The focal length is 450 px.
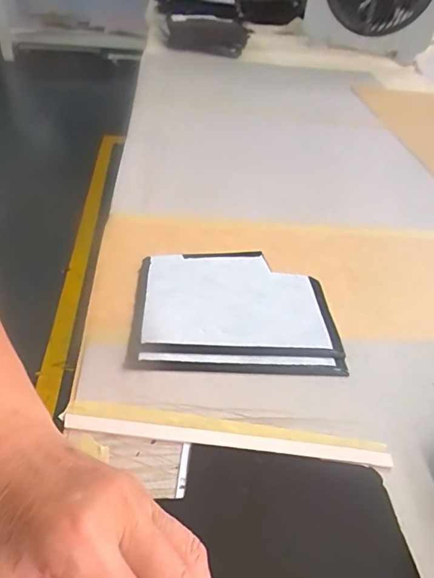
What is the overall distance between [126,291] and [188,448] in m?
0.161

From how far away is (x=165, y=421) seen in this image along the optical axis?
30.3 centimetres

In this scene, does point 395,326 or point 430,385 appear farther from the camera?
point 395,326

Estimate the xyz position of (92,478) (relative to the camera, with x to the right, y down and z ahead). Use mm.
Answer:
(-58, 88, 207)

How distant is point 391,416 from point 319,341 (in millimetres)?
79

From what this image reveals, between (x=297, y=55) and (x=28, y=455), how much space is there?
1.171 metres

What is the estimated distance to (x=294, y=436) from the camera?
0.303 metres

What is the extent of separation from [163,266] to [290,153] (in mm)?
688

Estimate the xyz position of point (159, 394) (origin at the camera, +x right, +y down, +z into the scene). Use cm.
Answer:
(-4.1, 7.6, 31.8)

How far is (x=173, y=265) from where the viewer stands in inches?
17.07

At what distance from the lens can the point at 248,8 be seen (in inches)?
52.36

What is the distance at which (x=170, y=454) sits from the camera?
0.941ft

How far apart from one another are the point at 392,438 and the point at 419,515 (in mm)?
51

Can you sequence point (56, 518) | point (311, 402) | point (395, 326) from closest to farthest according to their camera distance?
point (56, 518) → point (311, 402) → point (395, 326)

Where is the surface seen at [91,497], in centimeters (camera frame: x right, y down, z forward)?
(-5.5, 9.1, 19.6)

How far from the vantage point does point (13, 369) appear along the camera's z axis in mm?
267

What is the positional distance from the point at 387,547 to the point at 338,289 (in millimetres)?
246

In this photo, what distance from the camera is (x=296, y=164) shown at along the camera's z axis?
3.254ft

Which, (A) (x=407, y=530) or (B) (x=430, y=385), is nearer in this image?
(A) (x=407, y=530)

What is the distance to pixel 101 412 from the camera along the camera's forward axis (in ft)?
0.989

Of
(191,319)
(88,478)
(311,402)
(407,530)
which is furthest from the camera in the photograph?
(191,319)

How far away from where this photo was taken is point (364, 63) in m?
1.158

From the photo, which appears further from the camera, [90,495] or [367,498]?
[367,498]
